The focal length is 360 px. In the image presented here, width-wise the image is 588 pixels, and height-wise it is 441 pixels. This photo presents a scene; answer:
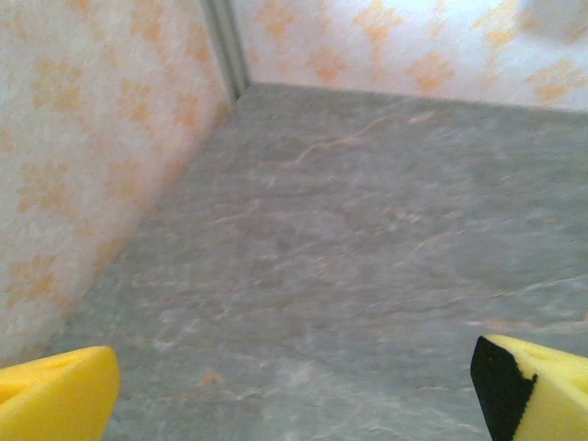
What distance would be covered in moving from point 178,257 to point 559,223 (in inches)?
15.08

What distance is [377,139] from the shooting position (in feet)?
1.51

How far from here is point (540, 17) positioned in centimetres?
38.9

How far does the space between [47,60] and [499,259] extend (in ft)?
1.48

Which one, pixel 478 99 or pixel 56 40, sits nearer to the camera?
pixel 56 40

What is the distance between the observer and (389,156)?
0.44m

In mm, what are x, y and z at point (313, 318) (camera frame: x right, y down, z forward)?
(22, 86, 322)

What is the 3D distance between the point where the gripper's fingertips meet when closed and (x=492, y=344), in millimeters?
48

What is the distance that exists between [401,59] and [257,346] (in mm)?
406

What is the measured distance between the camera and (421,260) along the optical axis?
34.2cm

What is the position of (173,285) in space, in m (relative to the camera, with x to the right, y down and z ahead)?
(-0.118, 0.065, 0.367)

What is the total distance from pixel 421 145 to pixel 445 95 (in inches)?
4.23

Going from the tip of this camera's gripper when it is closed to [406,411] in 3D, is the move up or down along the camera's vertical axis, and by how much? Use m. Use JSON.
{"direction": "down", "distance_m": 0.106}

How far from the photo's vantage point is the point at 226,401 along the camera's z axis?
288 mm

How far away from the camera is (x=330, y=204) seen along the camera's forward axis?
40.3 cm

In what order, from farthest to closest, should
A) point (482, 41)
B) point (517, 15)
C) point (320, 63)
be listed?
point (320, 63)
point (482, 41)
point (517, 15)

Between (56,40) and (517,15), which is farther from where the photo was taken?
(517,15)

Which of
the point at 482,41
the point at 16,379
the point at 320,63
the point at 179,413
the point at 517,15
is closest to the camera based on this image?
the point at 16,379

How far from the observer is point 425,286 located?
1.065ft

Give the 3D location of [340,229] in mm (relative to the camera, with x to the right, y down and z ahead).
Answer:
(53, 8, 379)

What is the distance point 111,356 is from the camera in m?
0.09

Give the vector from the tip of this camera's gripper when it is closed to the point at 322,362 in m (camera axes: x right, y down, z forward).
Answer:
(0.026, 0.081, 0.203)

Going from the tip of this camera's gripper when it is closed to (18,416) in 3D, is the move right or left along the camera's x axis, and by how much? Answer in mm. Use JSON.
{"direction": "left", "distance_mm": 49}

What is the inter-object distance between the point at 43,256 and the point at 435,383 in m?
0.38

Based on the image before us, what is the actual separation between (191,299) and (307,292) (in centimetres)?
11.4

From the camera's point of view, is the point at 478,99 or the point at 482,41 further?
the point at 478,99

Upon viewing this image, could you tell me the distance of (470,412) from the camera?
0.26 m
